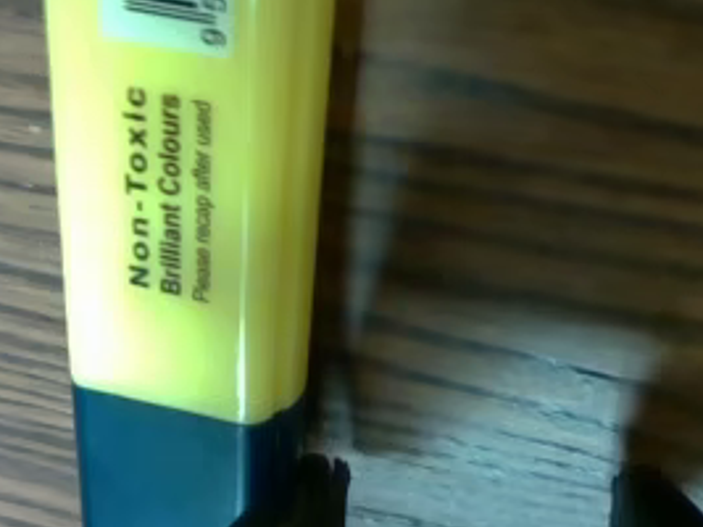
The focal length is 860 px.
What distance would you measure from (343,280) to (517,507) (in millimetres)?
35

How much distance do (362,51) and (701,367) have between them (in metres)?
0.048

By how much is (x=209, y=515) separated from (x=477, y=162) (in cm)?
4.7

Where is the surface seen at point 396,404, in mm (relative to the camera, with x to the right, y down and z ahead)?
(6, 16, 102)

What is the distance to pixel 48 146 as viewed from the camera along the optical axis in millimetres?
101

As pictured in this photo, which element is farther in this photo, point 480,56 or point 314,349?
point 314,349

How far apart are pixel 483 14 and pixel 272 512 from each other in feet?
0.163

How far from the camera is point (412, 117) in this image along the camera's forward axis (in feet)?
0.279

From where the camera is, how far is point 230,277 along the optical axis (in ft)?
0.273

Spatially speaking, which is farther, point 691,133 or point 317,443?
point 317,443

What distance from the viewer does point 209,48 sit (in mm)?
74

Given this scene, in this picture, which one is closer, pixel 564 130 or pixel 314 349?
pixel 564 130

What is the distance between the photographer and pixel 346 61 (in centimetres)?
8.5

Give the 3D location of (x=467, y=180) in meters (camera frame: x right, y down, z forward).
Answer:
(0.012, -0.008, 0.086)

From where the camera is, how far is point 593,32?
0.247 feet

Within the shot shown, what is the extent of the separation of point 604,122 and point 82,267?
52 millimetres

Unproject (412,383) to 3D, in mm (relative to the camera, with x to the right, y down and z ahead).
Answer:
(7, 14, 100)

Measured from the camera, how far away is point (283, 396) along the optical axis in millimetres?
90

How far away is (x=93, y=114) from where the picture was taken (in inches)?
3.15

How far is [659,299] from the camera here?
0.085m
